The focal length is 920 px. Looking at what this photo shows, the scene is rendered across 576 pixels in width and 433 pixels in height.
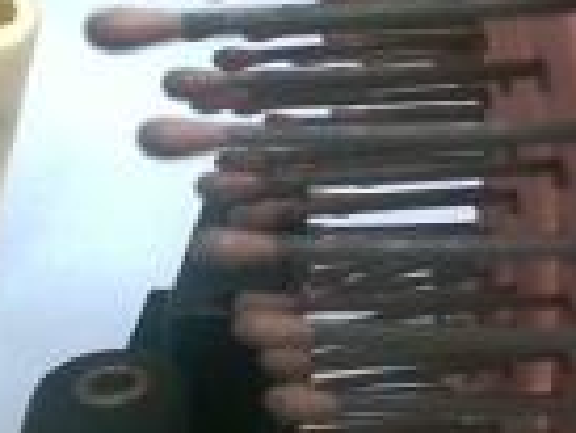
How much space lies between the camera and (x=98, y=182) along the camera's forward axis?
341 millimetres

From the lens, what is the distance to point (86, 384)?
0.076 m

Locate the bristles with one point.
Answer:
(367, 233)

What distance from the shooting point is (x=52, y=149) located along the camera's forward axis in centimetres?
34.4

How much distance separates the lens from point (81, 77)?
383 millimetres

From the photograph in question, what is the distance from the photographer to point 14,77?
200 mm

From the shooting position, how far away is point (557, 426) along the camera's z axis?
0.065 meters
